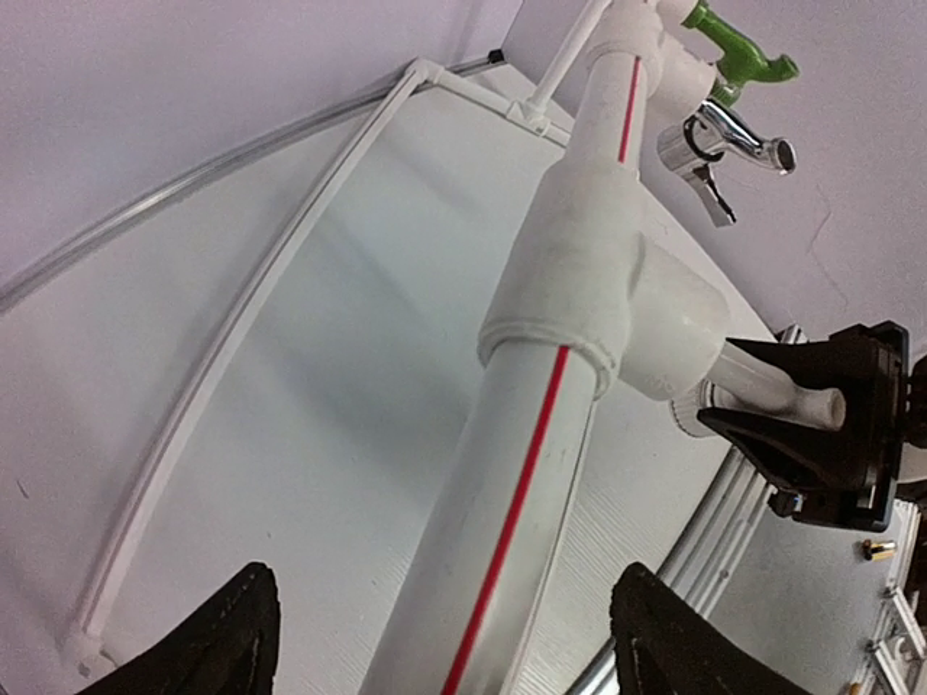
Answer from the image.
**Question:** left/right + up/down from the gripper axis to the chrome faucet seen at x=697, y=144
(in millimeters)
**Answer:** 131 millimeters to the right, 83 millimeters up

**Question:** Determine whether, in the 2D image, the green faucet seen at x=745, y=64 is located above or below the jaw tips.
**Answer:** above

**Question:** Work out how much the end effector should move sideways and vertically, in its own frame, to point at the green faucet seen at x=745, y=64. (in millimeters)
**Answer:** 218 millimeters to the right, 150 millimeters up

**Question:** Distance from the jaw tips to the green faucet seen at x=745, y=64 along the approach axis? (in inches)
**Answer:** approximately 11.1 inches

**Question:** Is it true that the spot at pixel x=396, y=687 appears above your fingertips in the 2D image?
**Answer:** no

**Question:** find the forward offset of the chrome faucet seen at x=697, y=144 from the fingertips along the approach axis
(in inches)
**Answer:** approximately 7.4 inches

